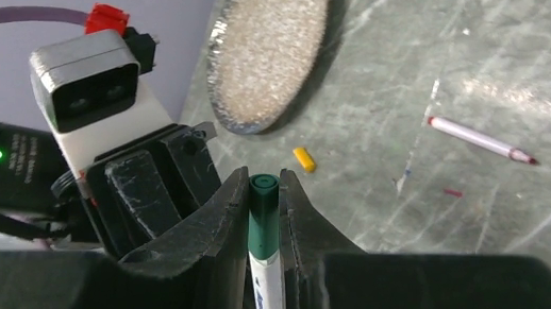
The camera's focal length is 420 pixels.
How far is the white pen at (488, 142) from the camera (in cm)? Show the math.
Actual size: about 8.6 cm
Opposite edges: (429, 119), (539, 163)
Size in the image = sqrt((539 - 429)^2 + (163 - 119)^2) = 118 px
Depth = focal length * actual size / size in the image = 420 * 8.6 / 118 = 30.6 cm
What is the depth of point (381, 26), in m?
0.415
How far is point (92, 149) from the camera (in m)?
0.210
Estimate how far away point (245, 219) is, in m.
0.123
